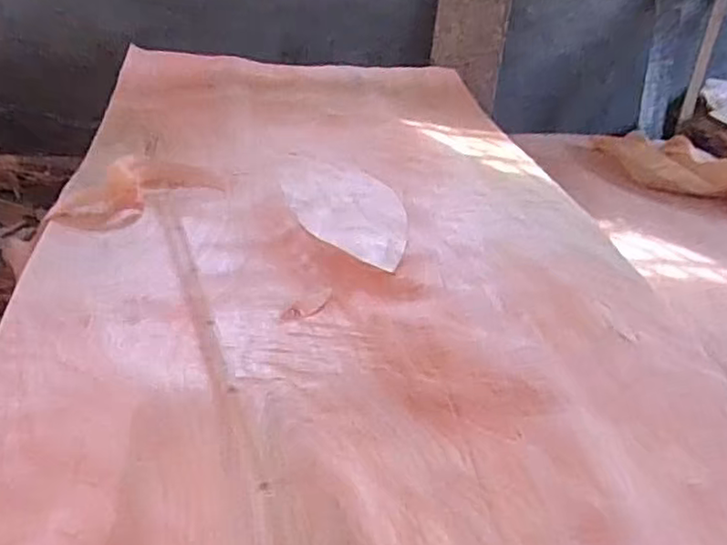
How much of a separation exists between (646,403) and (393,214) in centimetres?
66.7

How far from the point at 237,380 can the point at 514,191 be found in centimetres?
102.2

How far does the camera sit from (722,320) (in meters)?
1.745

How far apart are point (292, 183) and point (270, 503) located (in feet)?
3.129

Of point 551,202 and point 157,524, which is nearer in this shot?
point 157,524

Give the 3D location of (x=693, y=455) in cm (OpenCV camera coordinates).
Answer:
(52.7, 29.2, 105.6)

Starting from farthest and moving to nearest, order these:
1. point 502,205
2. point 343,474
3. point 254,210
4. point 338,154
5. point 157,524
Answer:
point 338,154
point 502,205
point 254,210
point 343,474
point 157,524

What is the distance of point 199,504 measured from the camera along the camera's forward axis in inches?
32.13

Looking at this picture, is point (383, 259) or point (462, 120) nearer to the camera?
point (383, 259)

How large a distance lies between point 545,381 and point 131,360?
0.676 meters

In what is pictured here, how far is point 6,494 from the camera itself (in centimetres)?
79.4

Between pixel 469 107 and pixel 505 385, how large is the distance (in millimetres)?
1587

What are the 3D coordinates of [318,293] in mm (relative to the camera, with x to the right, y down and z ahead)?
(-83, 39, 1182)

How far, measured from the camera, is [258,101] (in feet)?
6.604

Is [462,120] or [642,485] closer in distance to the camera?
[642,485]

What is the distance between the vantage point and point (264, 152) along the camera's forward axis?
66.03 inches

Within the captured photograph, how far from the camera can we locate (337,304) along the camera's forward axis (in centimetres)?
116.1

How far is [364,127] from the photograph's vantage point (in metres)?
1.962

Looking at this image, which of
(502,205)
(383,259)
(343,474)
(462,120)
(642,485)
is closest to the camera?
(343,474)

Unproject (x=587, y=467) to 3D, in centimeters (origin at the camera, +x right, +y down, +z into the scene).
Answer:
(32.9, 28.6, 96.3)

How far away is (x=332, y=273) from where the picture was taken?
1.241 metres

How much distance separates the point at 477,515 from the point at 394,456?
0.134 meters

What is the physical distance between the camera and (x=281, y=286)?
118.5cm
